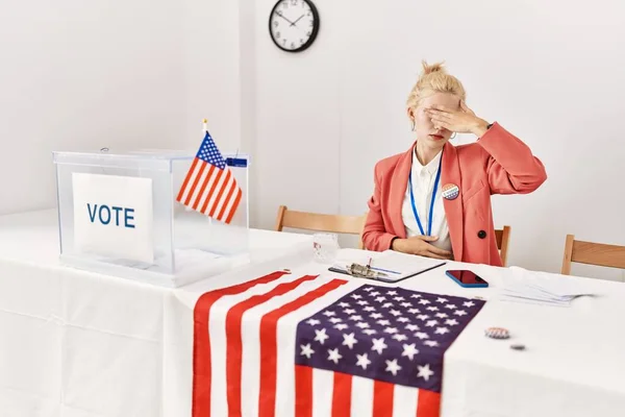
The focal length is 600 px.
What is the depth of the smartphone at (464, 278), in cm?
158.3
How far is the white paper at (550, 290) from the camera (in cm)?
145.8
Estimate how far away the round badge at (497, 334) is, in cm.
115.0
